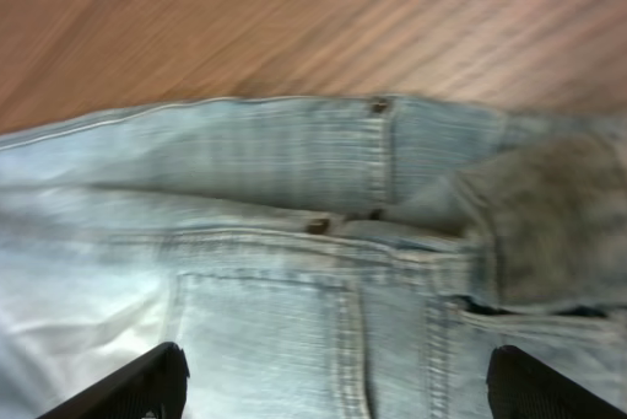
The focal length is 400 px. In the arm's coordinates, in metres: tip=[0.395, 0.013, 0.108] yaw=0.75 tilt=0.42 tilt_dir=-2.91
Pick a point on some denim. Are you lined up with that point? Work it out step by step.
Denim: at (404, 189)
Going straight down, the gripper lands at: (413, 252)
Offset right in the picture ≈ -0.010 m
Offset up in the picture ≈ 0.026 m
Picture right, in the arm's axes = (cos(yaw), sin(yaw)) = (cos(0.75), sin(0.75)) = (0.732, 0.682)
Picture up, in the arm's axes = (-sin(yaw), cos(yaw)) = (-0.682, 0.732)
Move = offset right · picture right + offset up · picture up = -0.010 · (0.732, 0.682) + 0.026 · (-0.682, 0.732) = (-0.025, 0.012) m
New position = tip + move = (0.395, 0.013) + (-0.025, 0.012) = (0.370, 0.025) m
Length of the move = √((-0.025)² + 0.012²) = 0.028 m
Lined up (within 0.02 m)? 0.028 ≥ 0.02, so no
